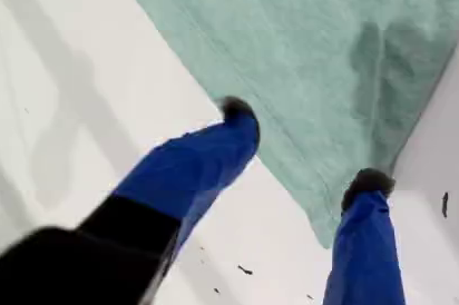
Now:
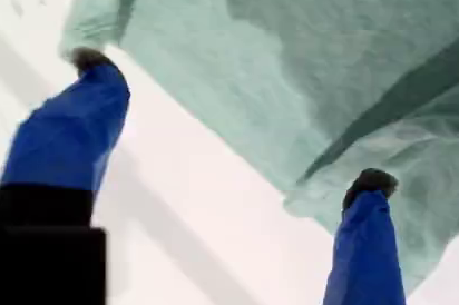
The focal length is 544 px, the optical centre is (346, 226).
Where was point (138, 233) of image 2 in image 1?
[86, 131]
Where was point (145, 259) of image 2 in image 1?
[88, 158]
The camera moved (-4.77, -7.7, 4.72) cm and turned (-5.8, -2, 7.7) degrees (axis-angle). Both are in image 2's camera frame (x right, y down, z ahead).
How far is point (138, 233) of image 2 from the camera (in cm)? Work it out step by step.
In image 1: (86, 131)
Lens distortion: small
With the camera's turn undone = (86, 131) rotated by (5.8, 2, -7.7) degrees = (90, 110)
Shift in y = 110 - 233 = -123 px
Pixels from centre = 110 - 226 = -116 px
Depth = (focal length * move down - pixels from centre * move ahead) / shift = (544 * (-7.7) - (-116) * 4.72) / (-123) = (-4188.8 - (-547.52)) / (-123) = -3641.28 / (-123) = 29.6 cm
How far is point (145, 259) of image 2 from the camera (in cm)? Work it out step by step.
In image 1: (88, 158)
Lens distortion: small
With the camera's turn undone = (88, 158) rotated by (5.8, 2, -7.7) degrees = (97, 137)
Shift in y = 137 - 259 = -122 px
Pixels from centre = 137 - 226 = -89 px
Depth = (focal length * move down - pixels from centre * move ahead) / shift = (544 * (-7.7) - (-89) * 4.72) / (-122) = (-4188.8 - (-420.08)) / (-122) = -3768.72 / (-122) = 30.9 cm
